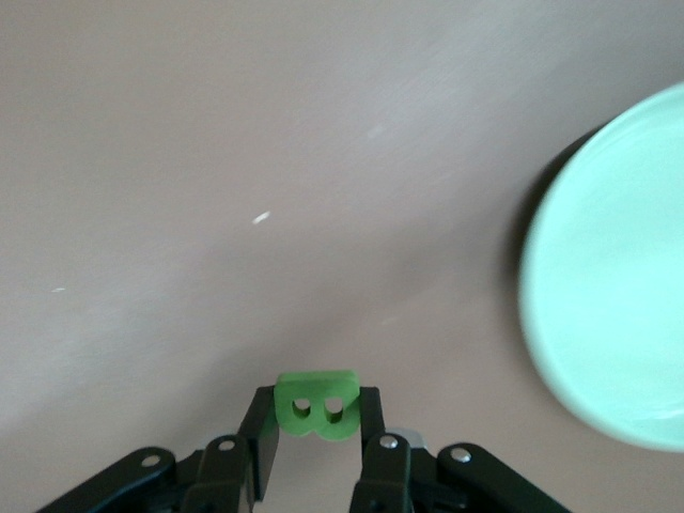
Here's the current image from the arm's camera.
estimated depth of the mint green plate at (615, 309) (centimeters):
24
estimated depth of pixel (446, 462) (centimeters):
11
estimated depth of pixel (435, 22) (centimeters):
22
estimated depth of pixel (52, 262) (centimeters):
25
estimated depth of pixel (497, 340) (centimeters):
25
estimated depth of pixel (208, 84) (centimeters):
23
